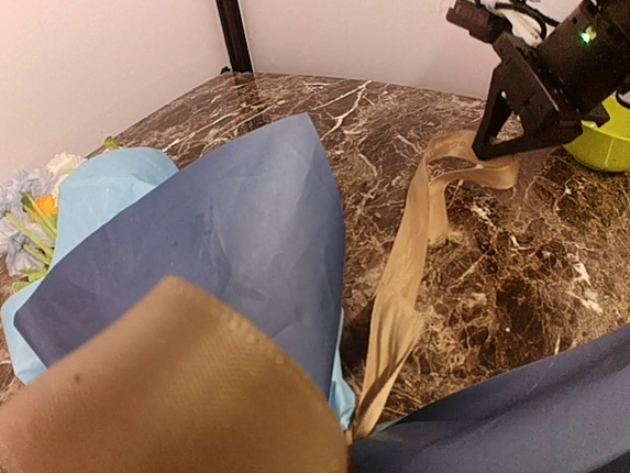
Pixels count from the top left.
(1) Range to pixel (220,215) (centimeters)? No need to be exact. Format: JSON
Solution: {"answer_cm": 11}
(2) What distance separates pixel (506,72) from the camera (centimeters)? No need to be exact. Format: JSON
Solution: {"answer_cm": 20}
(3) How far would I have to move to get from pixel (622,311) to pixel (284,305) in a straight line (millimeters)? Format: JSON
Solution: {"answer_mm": 224}
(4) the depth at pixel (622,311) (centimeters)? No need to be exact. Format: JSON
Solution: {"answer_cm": 18}
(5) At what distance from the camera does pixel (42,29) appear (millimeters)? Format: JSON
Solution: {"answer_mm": 373}
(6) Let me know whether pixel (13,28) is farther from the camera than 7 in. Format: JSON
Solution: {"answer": true}
